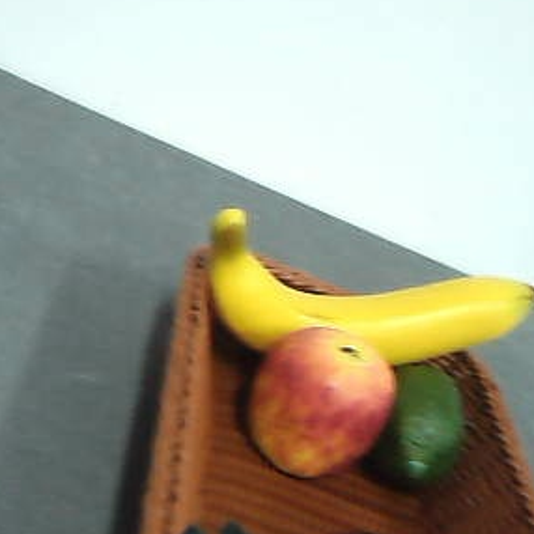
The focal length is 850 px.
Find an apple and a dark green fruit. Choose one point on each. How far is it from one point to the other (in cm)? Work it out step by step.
Apple: at (322, 391), depth ≈ 39.8 cm
Dark green fruit: at (417, 449), depth ≈ 43.1 cm
Difference across the image ≈ 6.1 cm
Depth difference = 43.1 − 39.8 = 3.3 cm
Straight-line distance = √(difference across the image² + depth difference²) = √(6.1² + 3.3²) = 6.9 cm
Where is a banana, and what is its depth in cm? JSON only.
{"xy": [450, 316], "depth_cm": 46.8}
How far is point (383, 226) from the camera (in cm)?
79.7
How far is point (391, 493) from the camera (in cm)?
46.0
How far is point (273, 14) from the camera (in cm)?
68.9
